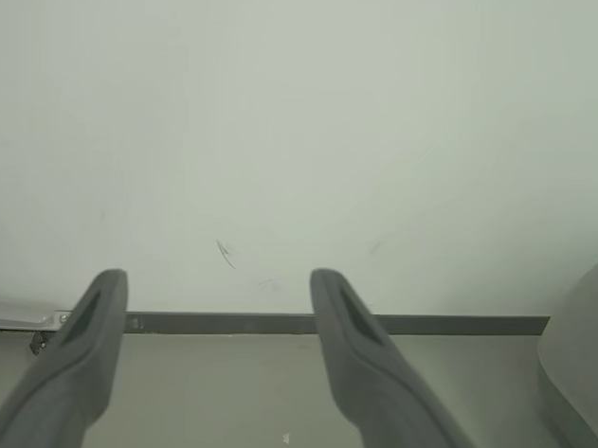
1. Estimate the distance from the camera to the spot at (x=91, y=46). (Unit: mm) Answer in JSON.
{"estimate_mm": 589}
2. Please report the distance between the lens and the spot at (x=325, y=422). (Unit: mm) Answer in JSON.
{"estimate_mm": 714}
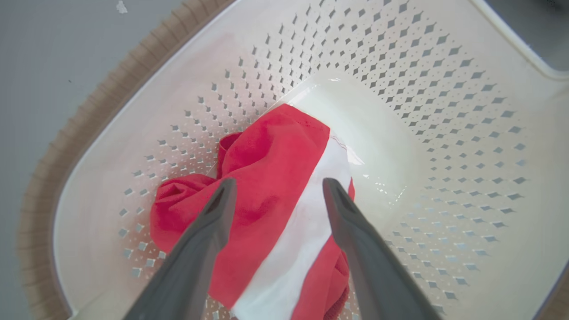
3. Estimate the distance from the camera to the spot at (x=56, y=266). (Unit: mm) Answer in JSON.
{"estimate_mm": 112}
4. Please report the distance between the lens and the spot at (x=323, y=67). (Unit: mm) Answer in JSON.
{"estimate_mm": 215}
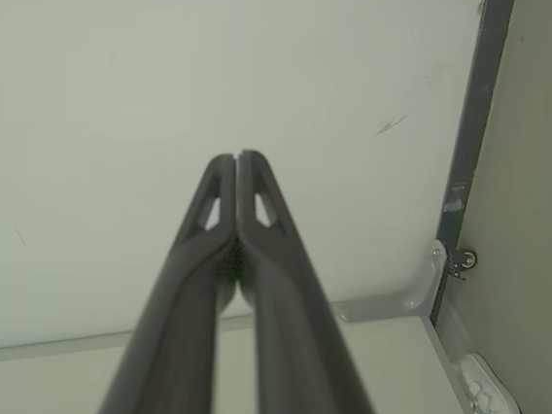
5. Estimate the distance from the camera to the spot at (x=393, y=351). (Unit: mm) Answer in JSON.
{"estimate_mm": 1031}
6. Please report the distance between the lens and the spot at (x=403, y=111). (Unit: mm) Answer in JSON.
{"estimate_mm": 804}
